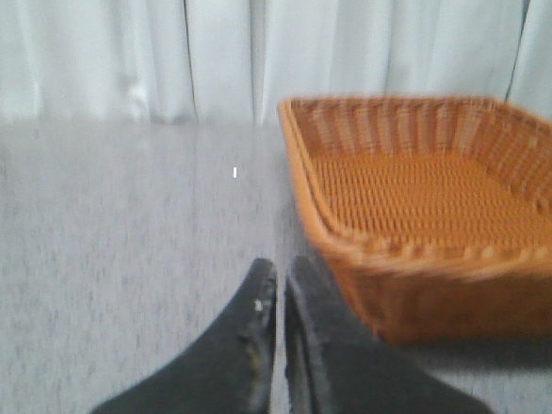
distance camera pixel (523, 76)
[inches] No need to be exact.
24in
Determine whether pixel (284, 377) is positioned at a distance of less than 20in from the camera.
Yes
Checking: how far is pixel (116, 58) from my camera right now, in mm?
610mm
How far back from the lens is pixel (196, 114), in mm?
644mm
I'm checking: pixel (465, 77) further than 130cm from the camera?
No
